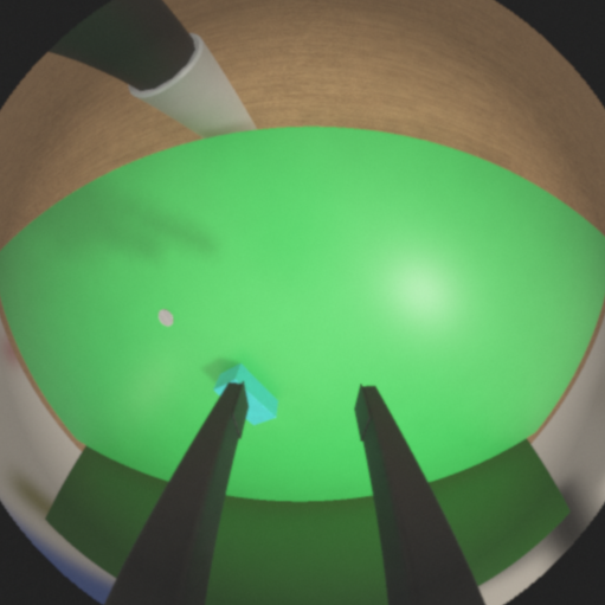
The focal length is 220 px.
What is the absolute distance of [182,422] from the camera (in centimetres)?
28.9

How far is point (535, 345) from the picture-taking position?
0.24m

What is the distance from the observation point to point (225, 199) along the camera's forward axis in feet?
0.57

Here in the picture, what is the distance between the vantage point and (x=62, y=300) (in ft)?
0.69

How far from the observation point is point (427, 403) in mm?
271

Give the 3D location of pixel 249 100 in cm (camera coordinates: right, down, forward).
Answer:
(-21.0, -79.9, 61.1)

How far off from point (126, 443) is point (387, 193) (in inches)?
27.54

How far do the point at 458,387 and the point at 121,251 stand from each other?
480 millimetres

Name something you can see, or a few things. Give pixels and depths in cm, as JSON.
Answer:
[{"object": "coin", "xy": [166, 317], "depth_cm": 21.6}, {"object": "block", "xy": [255, 392], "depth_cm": 22.9}]

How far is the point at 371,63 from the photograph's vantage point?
52.3 cm

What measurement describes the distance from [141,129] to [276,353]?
1.17 meters

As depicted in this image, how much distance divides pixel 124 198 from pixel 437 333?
1.239 ft

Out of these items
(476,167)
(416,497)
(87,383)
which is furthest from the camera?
(87,383)

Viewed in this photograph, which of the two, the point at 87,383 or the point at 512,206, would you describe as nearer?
the point at 512,206

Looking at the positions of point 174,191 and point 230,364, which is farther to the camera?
point 230,364

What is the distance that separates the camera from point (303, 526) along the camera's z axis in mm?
386

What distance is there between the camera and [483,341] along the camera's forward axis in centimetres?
23.2

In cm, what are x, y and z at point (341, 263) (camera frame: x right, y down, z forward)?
(3.5, -3.5, 19.7)
